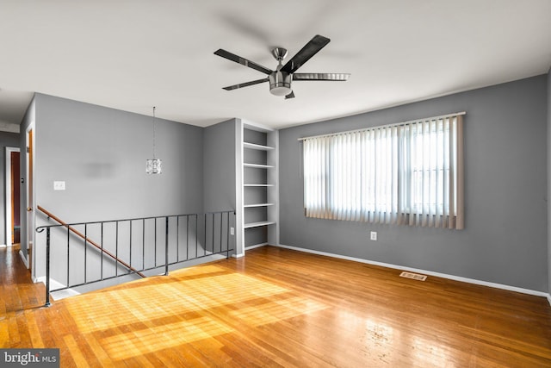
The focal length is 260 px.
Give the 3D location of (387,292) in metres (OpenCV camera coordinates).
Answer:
(1.32, 1.27, 3.09)

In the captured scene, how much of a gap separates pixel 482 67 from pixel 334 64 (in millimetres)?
1570

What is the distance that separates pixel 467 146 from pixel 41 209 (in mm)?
5535

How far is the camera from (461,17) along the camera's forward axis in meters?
1.93

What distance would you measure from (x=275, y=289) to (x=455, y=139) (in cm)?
300

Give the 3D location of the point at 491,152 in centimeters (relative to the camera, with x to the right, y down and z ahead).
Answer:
(265, -38, 323)

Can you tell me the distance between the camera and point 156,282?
11.2ft

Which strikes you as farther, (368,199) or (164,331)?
(368,199)

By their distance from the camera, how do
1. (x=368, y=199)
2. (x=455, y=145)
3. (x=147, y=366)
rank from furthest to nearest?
(x=368, y=199)
(x=455, y=145)
(x=147, y=366)

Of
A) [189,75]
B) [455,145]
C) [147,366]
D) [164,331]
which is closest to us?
[147,366]

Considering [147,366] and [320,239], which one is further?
[320,239]

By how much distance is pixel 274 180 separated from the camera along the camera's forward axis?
5574 mm

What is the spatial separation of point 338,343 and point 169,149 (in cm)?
421

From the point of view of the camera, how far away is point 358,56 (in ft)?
8.21

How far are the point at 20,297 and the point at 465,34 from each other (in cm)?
501

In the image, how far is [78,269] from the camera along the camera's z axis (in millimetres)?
3785

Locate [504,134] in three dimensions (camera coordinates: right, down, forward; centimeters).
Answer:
(275, -59, 315)

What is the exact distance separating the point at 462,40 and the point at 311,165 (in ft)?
9.91

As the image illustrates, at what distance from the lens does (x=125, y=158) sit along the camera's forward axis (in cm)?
430

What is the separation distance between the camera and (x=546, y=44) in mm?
2291

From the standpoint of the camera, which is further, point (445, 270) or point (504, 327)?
point (445, 270)

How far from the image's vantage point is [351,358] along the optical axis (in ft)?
6.22

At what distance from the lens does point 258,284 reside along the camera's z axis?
3.37 m
